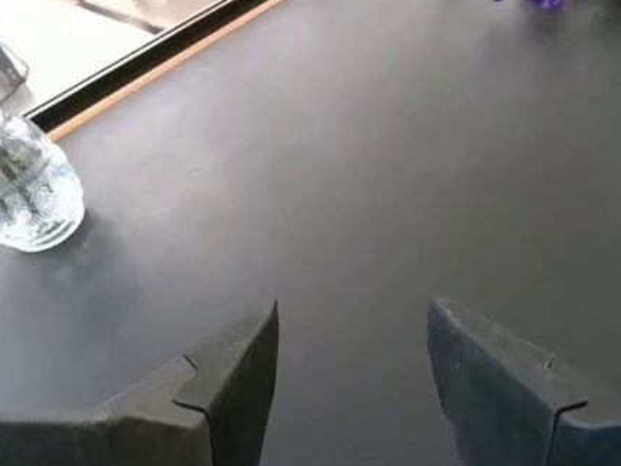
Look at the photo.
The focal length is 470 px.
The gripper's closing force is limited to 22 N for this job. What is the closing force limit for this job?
22 N
depth of the point at pixel column 5, row 187
29.0 cm
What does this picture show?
A gripper's two dark jaws are held open over a mostly bare, dark grey surface, with a clear textured glass object at the left edge.
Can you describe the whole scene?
Two dark gripper jaws reach in from the bottom of the view over a smooth dark grey surface. A clear, patterned glass object stands at the left, near a light wood-coloured edge with a black strip and a bright area beyond it. A small bit of something purple shows at the top right.
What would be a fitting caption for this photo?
Open gripper above a dark surface
